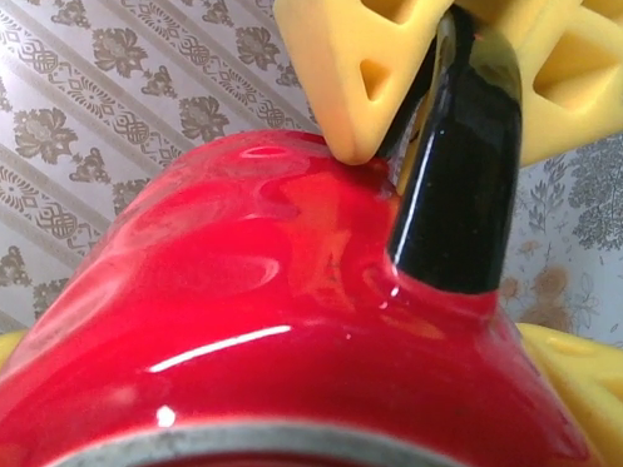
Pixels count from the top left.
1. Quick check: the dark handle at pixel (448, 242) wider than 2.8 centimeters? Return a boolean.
false
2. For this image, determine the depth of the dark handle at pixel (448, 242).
Around 6.0 centimeters.
